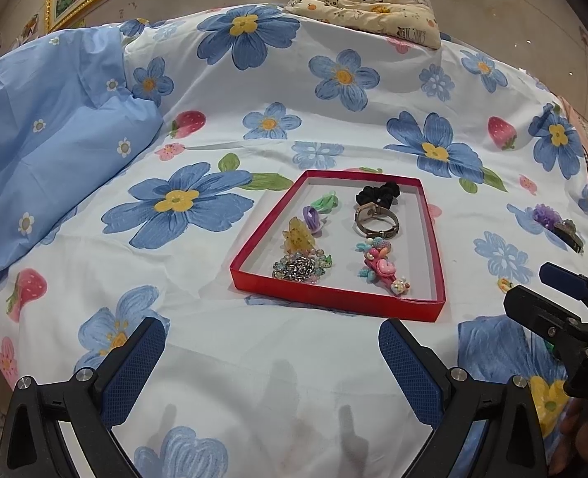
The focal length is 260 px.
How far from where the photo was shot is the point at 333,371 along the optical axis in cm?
15.3

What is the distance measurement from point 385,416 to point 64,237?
0.515 meters

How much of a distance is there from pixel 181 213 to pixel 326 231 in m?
0.232

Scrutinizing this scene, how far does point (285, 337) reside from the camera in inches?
6.86

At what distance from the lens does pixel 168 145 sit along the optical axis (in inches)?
22.75

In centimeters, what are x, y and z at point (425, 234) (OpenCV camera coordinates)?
(17.8, -0.7, 31.3)

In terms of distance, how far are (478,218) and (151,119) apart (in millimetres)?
809

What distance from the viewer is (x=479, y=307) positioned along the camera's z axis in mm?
208

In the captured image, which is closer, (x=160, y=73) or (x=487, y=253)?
(x=487, y=253)

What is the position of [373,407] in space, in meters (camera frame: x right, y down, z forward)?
(0.053, 0.105, 0.131)

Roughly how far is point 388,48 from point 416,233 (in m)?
0.531

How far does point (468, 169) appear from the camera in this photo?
483mm

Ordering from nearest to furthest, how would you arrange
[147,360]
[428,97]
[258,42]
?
[147,360] < [258,42] < [428,97]

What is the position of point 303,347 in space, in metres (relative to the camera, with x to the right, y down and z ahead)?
(0.008, 0.075, 0.167)

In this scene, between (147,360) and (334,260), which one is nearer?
(147,360)

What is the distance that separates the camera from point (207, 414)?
0.411ft

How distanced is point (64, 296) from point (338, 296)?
335 mm

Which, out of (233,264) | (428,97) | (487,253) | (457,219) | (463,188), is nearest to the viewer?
(233,264)

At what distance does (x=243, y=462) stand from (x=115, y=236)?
358 millimetres

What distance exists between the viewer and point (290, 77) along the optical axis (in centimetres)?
55.1

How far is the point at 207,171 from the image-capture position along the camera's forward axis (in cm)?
49.5

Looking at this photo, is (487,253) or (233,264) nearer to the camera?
(233,264)

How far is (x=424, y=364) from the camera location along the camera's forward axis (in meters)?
0.073
